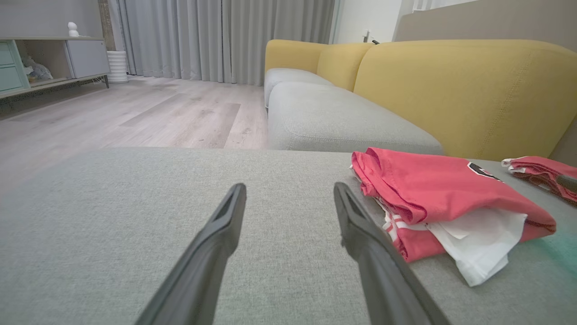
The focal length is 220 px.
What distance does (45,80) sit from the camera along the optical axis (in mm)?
1673

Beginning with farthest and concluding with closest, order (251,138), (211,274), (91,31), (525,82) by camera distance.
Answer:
(91,31) > (251,138) > (525,82) > (211,274)

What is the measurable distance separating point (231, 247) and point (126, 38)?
4100 mm

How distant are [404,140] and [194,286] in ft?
2.44

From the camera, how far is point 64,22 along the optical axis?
1.96 m

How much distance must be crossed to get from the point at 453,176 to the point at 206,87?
3.06 meters

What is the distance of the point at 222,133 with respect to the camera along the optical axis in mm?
1480

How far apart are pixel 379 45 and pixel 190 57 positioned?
2832 mm

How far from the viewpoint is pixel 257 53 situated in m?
3.24

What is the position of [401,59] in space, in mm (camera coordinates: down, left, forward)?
(-552, -549, 1059)

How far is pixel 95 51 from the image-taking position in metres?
2.03

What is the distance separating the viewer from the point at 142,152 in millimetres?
378

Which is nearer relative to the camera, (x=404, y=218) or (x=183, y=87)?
(x=404, y=218)

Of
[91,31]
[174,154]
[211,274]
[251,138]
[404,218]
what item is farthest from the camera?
[91,31]

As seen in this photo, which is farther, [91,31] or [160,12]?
[160,12]

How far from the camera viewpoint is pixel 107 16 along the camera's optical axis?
7.677ft

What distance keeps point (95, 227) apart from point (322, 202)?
241 mm

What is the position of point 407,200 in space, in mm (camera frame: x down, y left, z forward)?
(29, -124, 229)

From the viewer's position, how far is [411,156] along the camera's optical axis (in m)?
0.31

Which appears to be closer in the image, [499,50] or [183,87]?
[499,50]

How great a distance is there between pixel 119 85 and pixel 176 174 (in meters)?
3.01

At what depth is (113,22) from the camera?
2.56m

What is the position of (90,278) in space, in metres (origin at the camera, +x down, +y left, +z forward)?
(0.084, 0.156, 0.166)
